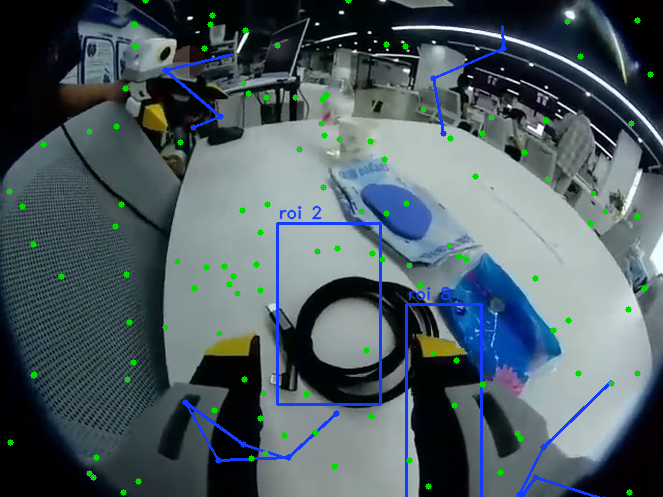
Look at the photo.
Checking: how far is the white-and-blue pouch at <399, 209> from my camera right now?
26.7 cm.

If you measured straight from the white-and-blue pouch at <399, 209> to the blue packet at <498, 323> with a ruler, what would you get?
17.9 cm.

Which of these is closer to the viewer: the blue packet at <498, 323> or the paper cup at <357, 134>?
The blue packet.

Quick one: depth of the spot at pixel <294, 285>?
19.2 cm.

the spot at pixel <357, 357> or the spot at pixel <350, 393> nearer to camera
The spot at pixel <350, 393>.

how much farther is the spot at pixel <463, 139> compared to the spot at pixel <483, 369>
57.9 cm.

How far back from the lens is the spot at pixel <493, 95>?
206.9 cm.

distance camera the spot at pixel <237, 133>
46.6 cm.

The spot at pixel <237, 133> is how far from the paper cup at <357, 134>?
34.3 cm.

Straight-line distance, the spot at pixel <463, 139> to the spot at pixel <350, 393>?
94.8 cm.

